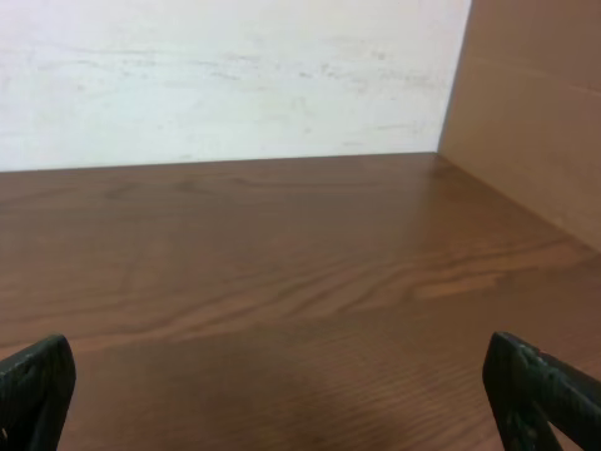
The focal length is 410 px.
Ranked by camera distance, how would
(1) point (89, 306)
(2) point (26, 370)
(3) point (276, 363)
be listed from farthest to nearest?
1. (1) point (89, 306)
2. (3) point (276, 363)
3. (2) point (26, 370)

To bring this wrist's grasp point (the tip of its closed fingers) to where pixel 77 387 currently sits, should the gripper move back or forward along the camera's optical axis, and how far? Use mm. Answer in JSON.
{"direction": "forward", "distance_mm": 162}

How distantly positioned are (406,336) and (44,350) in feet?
0.936

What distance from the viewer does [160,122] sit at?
1.764 ft

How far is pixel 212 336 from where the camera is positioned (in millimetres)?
305

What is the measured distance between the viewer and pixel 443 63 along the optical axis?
62.9cm

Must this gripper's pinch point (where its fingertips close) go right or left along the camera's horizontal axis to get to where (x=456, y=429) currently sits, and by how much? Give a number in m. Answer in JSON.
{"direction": "right", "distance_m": 0.103}

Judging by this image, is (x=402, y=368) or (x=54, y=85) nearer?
(x=402, y=368)

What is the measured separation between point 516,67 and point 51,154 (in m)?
0.616

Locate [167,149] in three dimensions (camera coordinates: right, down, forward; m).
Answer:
(-0.188, -0.107, 0.560)

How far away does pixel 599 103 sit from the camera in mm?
447

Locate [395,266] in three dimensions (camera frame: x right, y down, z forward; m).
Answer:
(0.092, 0.040, 0.404)

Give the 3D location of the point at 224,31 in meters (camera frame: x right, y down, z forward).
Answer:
(-0.096, -0.246, 0.508)

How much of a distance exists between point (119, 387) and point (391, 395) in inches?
7.10

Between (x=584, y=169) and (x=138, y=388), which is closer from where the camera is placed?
(x=138, y=388)

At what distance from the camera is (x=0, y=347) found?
0.277 m

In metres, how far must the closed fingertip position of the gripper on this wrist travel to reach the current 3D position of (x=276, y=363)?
0.205

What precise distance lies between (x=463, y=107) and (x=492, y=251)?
0.917 ft

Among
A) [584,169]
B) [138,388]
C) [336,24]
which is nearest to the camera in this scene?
[138,388]

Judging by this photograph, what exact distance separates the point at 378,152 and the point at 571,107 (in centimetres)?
26.7

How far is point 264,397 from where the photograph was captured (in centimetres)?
26.5

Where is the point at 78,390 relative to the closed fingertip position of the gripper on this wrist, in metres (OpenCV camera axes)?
(-0.139, 0.073, 0.160)

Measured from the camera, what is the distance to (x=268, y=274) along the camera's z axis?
37.4cm

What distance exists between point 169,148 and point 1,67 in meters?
0.214

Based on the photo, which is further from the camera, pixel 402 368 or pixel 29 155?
pixel 29 155

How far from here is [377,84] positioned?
61.2 centimetres

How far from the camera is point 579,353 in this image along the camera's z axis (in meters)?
0.324
